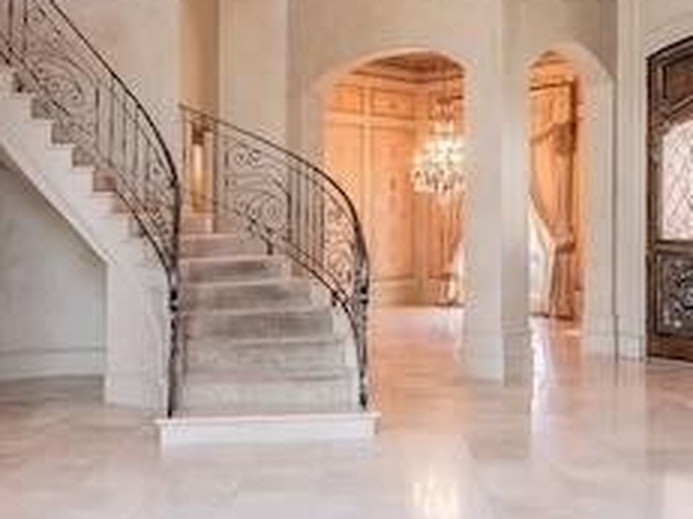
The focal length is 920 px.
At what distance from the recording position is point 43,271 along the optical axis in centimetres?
794

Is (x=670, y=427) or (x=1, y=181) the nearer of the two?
(x=670, y=427)

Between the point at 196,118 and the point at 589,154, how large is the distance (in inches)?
156

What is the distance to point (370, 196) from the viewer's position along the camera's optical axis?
1361 centimetres

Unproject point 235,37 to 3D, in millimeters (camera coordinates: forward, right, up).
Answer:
(9236, -1168, 2306)

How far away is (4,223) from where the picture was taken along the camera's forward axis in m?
7.81

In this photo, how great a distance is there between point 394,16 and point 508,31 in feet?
3.89

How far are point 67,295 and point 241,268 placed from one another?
1.96 meters

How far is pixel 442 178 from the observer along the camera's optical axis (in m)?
11.5

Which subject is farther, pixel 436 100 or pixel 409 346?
pixel 436 100

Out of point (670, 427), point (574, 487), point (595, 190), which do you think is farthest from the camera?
point (595, 190)

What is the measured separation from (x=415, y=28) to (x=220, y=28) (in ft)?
7.07

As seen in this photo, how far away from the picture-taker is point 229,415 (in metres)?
5.86

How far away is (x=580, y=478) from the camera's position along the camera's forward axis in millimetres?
5183

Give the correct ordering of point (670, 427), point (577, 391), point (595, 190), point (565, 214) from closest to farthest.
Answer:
point (670, 427)
point (577, 391)
point (595, 190)
point (565, 214)

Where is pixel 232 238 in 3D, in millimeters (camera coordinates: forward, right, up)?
(7452, -957, 186)

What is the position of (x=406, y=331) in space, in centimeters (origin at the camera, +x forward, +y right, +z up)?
(1107, 66, -82)

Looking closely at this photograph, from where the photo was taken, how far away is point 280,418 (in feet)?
19.2

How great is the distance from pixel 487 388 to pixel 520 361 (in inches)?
24.2

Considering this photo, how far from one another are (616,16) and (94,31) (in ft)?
16.3

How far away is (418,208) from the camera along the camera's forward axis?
14124mm

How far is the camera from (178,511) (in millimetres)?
4470

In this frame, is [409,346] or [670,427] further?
[409,346]
